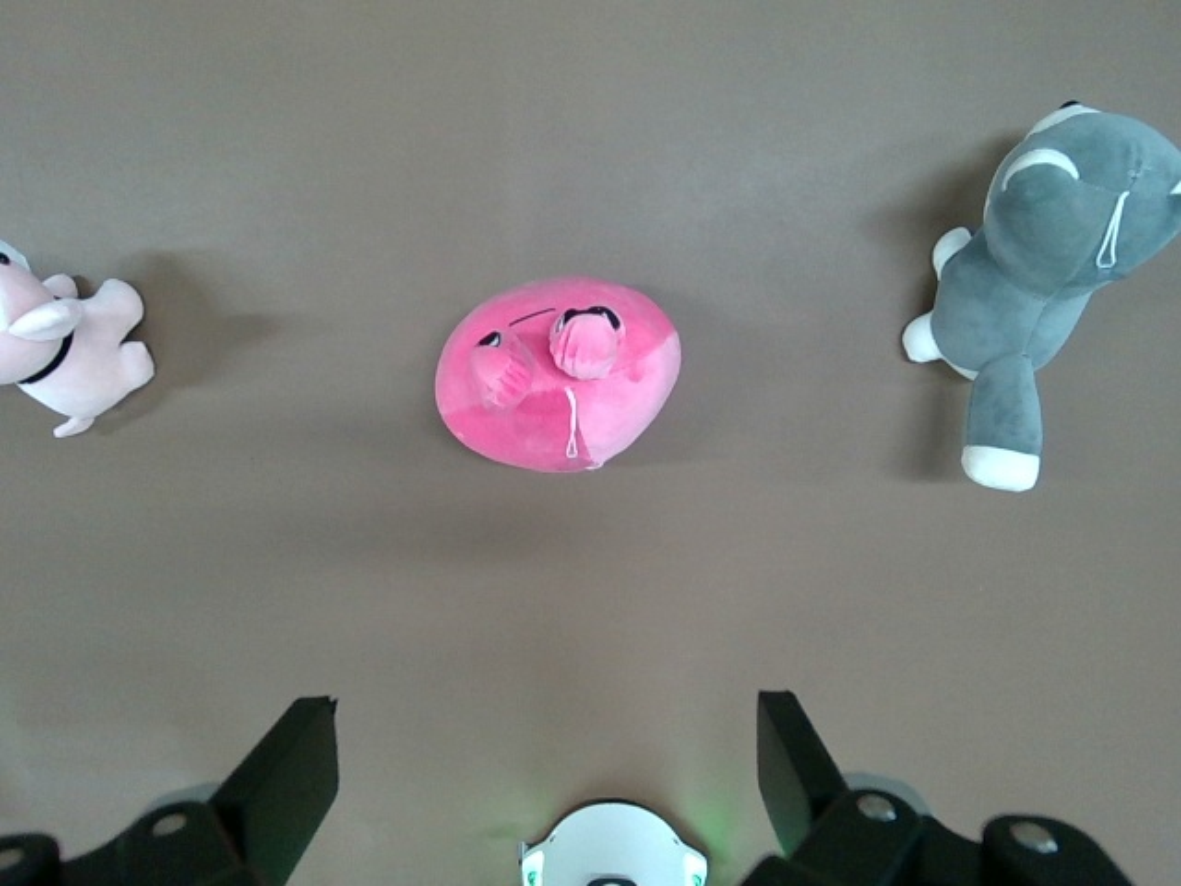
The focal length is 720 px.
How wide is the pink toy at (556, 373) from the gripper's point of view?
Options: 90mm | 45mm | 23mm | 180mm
180mm

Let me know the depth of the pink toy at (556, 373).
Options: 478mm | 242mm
478mm

